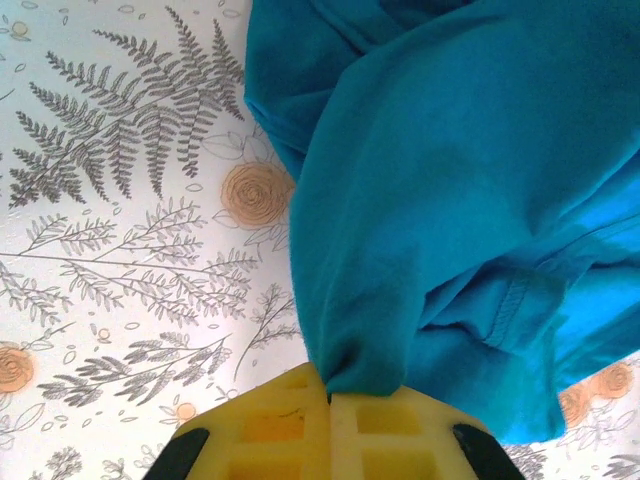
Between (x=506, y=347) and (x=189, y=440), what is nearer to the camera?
(x=189, y=440)

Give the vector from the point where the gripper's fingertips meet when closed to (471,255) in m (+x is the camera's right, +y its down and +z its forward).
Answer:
(0.047, -0.029, 0.034)

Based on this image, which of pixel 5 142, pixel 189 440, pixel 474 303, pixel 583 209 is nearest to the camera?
pixel 189 440

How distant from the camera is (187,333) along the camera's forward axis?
0.768ft

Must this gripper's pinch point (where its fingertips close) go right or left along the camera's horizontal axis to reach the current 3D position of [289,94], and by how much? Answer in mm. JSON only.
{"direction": "left", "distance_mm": 20}

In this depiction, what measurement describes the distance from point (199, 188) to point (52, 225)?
86mm

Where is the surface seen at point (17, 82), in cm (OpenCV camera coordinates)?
(-17.3, -8.9, 21.8)

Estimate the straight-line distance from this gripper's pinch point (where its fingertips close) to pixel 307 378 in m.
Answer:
0.013

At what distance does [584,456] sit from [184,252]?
305 millimetres

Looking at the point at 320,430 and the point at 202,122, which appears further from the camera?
the point at 202,122

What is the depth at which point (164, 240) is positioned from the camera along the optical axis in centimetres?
23.1

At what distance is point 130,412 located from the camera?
23.1 cm

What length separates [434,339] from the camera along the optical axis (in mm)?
135

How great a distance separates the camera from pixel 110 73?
0.224 metres

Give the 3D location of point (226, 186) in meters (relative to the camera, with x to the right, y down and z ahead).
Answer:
(-0.058, -0.033, 0.234)

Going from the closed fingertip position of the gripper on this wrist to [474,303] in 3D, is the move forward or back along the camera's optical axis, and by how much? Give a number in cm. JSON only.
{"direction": "forward", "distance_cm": 4.6}

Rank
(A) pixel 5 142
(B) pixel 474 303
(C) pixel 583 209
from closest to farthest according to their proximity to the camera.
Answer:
(B) pixel 474 303
(C) pixel 583 209
(A) pixel 5 142

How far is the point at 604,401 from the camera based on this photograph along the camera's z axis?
27.1 cm

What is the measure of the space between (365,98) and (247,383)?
18.0cm

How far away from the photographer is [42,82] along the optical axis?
21.9 cm

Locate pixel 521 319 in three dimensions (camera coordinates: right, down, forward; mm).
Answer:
(73, 29, 143)

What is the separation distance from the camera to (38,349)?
0.734 feet

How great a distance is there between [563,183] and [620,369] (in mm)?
191

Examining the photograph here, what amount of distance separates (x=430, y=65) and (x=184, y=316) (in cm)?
18.9

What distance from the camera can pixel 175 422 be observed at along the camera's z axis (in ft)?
0.770

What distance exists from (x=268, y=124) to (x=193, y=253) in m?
0.089

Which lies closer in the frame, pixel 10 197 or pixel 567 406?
pixel 10 197
